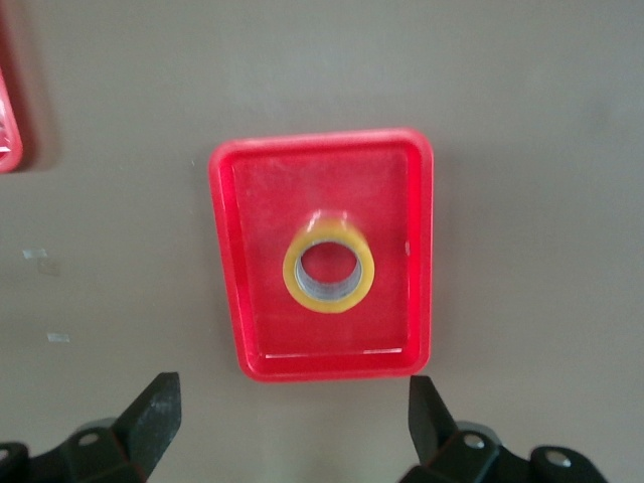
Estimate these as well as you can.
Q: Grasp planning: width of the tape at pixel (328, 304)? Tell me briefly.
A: Roughly 115 mm.
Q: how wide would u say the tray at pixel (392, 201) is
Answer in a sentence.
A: I'd say 268 mm.
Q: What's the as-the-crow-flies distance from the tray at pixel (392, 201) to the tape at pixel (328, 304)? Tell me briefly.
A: Roughly 154 mm.
